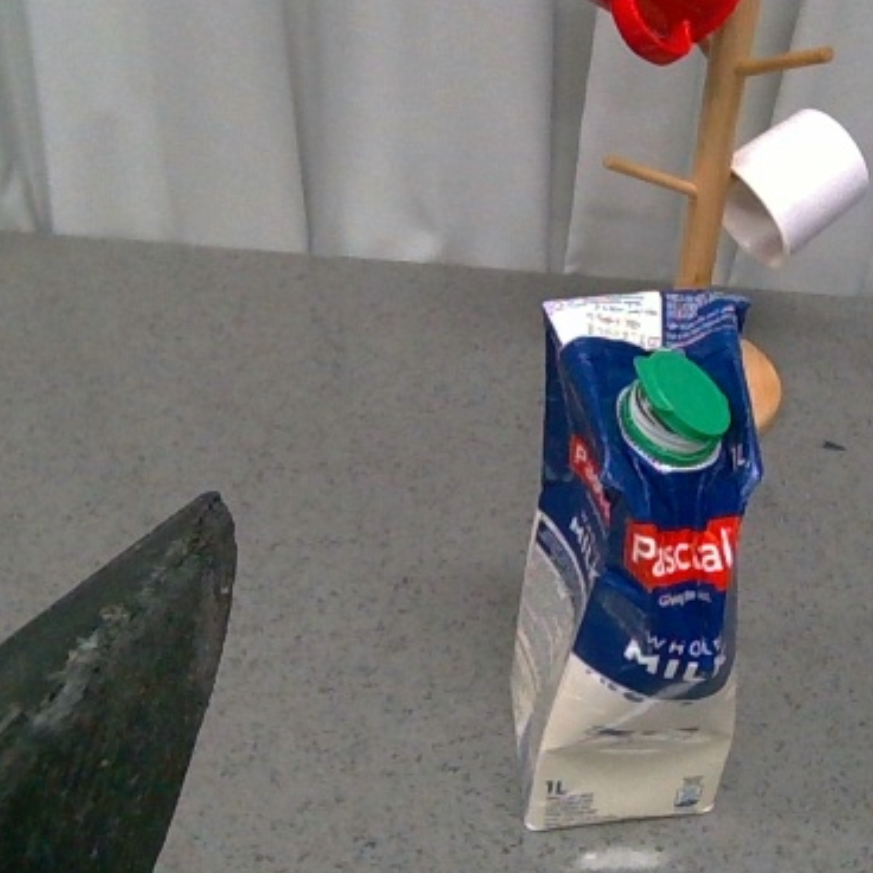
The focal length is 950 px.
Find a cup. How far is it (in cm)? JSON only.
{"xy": [803, 174], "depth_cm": 51.9}
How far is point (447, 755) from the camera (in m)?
0.386
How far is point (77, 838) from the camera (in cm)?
7.2
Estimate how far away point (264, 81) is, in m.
0.663
